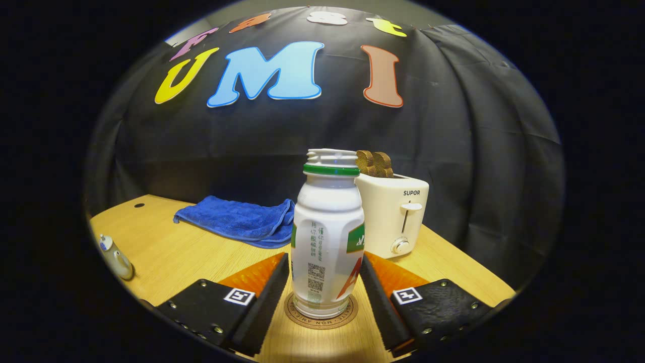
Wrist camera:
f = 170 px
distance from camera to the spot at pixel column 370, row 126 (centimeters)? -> The distance from the camera to the spot at pixel column 370, row 126 is 43.6 centimeters.
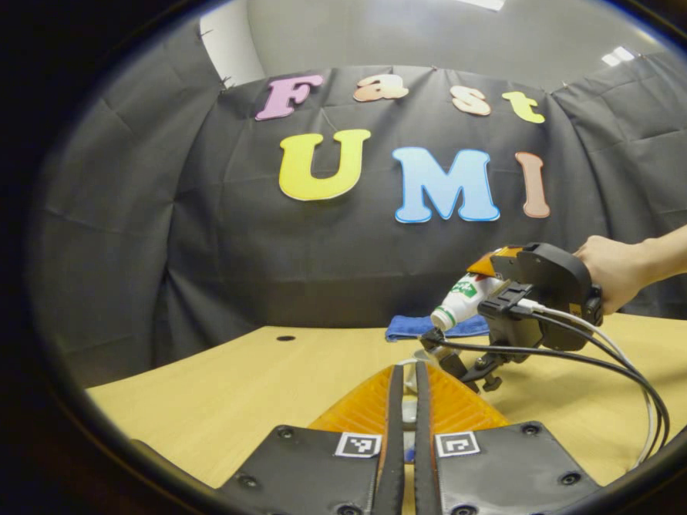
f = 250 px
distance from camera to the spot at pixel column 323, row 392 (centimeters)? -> The distance from the camera to the spot at pixel column 323, row 392 is 37.4 centimeters.
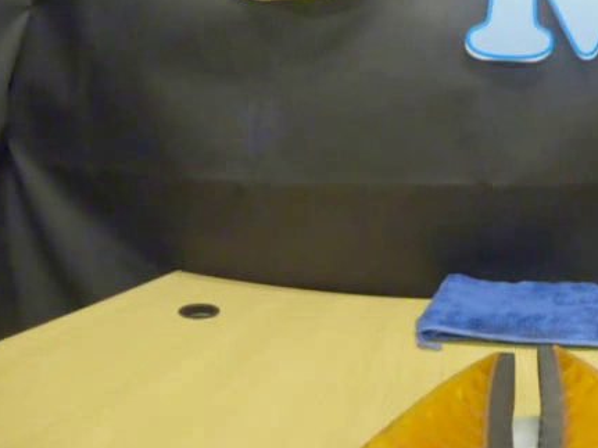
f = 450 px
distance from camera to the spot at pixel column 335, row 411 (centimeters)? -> The distance from the camera to the spot at pixel column 335, row 411 is 38.4 centimeters.
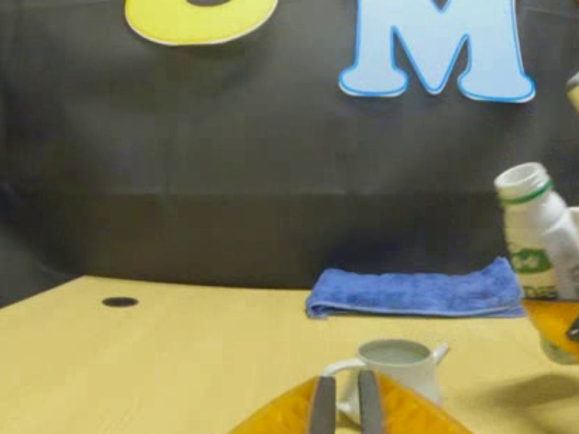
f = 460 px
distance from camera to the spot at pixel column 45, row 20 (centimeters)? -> The distance from the camera to the spot at pixel column 45, row 20 is 76.7 centimeters.
